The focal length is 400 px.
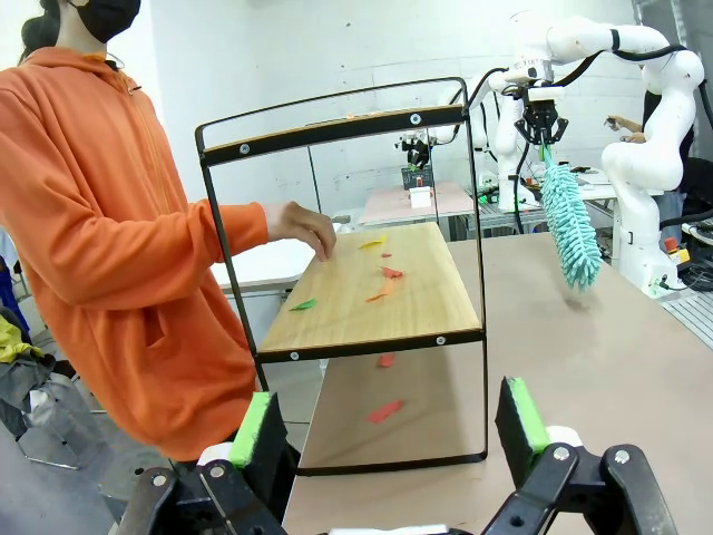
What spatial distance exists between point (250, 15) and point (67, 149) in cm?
351.5

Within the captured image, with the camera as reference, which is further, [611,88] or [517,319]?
[611,88]

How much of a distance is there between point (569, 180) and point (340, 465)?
66.9 cm

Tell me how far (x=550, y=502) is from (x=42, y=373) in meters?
1.76

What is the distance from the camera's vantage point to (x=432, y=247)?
55.0 centimetres

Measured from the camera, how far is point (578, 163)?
324.1cm

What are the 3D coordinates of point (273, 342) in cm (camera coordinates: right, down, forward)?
(-7.5, 6.2, 35.5)

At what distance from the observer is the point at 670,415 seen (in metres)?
0.35

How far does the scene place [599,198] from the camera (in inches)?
71.99

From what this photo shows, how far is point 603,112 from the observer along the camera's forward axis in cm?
307.0

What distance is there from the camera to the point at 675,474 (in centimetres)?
27.8

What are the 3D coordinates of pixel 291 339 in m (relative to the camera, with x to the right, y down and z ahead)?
(-0.059, 0.059, 0.358)

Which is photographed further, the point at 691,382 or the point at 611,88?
the point at 611,88

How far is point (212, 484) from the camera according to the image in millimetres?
90

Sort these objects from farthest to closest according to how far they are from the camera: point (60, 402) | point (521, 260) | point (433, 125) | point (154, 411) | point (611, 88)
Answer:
point (611, 88)
point (60, 402)
point (521, 260)
point (154, 411)
point (433, 125)

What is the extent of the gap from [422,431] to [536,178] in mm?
2330

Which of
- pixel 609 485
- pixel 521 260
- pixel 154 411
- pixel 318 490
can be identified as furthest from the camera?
pixel 521 260

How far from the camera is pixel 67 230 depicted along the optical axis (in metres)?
0.35

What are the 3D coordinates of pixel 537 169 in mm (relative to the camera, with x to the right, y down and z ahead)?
(1243, -715, 2535)

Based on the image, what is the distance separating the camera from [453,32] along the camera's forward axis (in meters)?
3.03

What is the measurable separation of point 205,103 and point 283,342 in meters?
2.26

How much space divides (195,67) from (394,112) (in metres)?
2.28

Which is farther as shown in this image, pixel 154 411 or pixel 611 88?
pixel 611 88
